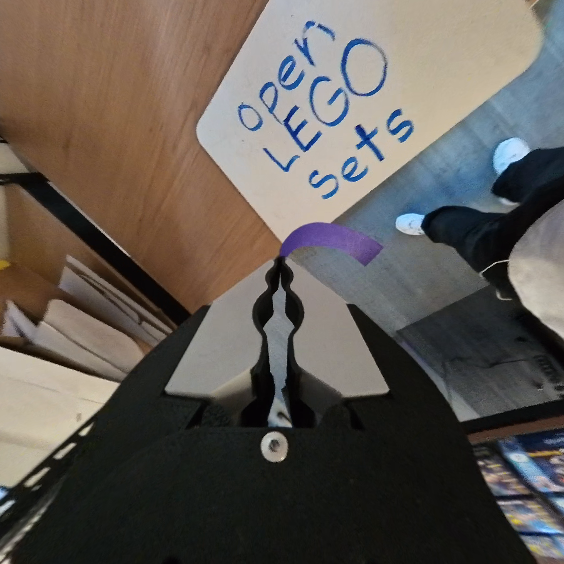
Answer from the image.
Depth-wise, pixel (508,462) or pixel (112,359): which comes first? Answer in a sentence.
Of pixel (508,462) and pixel (112,359), the camera is closer to pixel (112,359).

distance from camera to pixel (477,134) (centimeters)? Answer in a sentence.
In camera coordinates, pixel (477,134) has a depth of 109.6 centimeters.

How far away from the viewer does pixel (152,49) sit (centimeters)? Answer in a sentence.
From the viewpoint of this photo, pixel (152,49) is 32.1 centimeters away.

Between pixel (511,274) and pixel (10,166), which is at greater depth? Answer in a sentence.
As for pixel (511,274) and pixel (10,166), the farther away is pixel (10,166).

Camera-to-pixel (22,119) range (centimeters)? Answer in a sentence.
The photo places pixel (22,119) at a depth of 45.8 centimeters.

